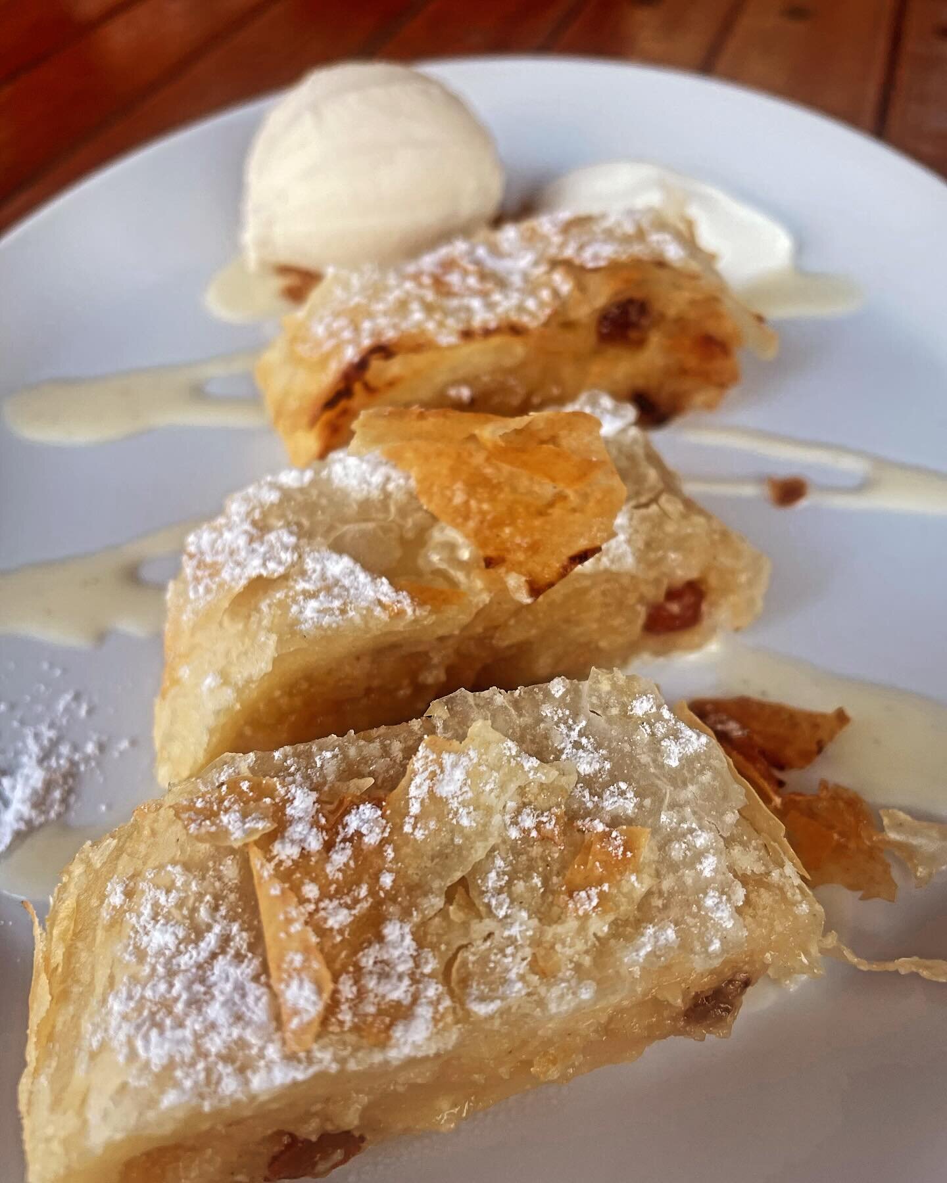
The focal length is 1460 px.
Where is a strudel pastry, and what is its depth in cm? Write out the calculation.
Position in the image: (435, 576)
Opposite edges: (165, 647), (709, 514)
Size in the image = sqrt((709 - 165)^2 + (647 - 514)^2) = 560 px
Actual size: about 8.2 cm
Depth = focal length * actual size / size in the image = 1460 * 8.2 / 560 = 21.4 cm
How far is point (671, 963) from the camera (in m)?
0.181
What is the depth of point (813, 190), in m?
0.281
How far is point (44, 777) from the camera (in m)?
0.217
